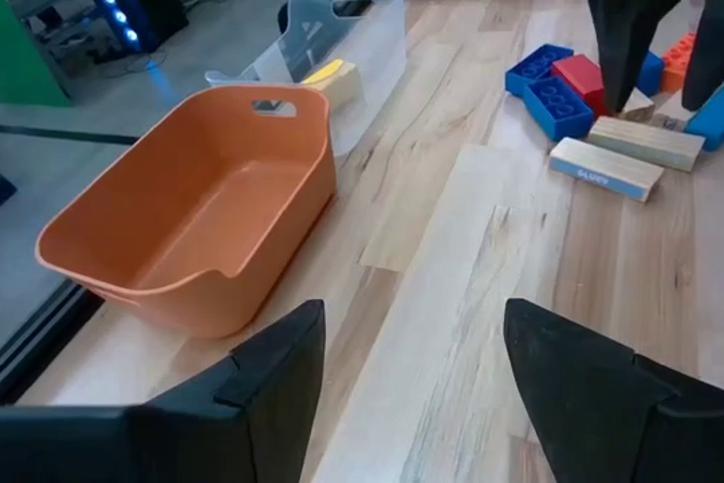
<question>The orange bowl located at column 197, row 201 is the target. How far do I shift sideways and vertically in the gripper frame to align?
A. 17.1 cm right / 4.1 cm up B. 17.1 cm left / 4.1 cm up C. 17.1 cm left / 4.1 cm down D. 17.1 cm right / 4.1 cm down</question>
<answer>C</answer>
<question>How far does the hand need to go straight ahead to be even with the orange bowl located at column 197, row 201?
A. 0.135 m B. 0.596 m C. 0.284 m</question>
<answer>C</answer>
